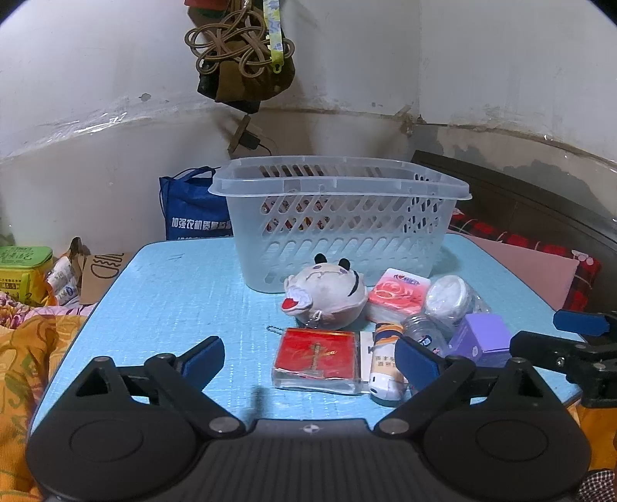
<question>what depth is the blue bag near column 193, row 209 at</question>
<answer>81.8 centimeters.</answer>
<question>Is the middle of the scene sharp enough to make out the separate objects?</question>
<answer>Yes, the objects in the middle are clear and easy to tell apart.</answer>
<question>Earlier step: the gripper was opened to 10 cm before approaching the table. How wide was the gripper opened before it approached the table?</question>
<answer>The gripper was opened to 10 cm.</answer>
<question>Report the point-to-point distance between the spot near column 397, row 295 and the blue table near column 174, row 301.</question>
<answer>24.0 centimeters.</answer>
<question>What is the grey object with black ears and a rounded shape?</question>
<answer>A stuffed toy animal</answer>
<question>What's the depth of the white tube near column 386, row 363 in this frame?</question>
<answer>19.5 centimeters.</answer>
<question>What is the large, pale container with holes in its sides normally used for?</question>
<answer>It is normally used for holding or storing things.</answer>
